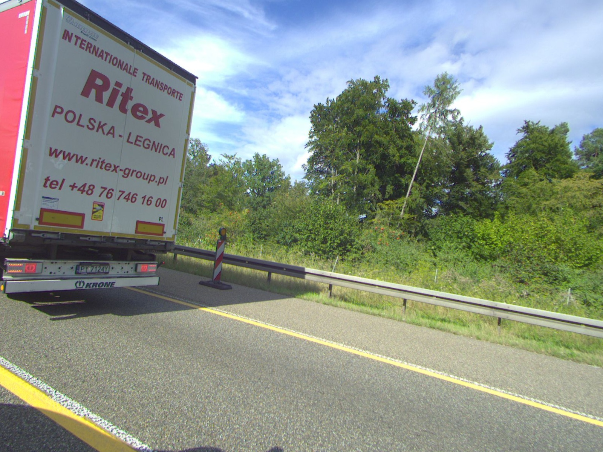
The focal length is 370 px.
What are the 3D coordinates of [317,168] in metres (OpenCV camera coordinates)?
(2.45, -8.80, 59.42)

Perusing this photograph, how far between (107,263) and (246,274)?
535cm

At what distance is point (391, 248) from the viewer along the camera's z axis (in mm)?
20008

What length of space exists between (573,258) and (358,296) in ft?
39.6

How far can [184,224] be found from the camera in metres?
6.22

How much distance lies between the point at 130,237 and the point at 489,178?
64.8 metres

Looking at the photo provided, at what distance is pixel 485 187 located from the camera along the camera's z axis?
57.2m

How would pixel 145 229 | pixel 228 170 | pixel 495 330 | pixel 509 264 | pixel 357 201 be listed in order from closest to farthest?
pixel 145 229
pixel 495 330
pixel 509 264
pixel 228 170
pixel 357 201

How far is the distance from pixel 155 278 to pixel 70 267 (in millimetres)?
1510

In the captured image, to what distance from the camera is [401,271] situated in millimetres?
14982

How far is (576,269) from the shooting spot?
1692cm

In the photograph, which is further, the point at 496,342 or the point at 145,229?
the point at 496,342

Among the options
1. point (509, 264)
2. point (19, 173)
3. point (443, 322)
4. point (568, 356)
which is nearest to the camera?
point (19, 173)

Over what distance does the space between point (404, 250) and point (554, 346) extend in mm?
14782

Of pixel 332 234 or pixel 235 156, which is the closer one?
pixel 332 234

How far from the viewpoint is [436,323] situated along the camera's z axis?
27.1 ft

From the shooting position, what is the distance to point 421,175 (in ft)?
205

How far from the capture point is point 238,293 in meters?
8.85

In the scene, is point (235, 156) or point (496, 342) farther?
point (235, 156)

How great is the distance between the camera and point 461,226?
19.1 meters

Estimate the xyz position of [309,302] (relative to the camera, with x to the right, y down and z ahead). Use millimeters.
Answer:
(174, 1800, 9049)

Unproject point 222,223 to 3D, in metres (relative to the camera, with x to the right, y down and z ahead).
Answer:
(-5.33, -0.16, 24.62)

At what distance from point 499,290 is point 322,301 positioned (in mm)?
6301
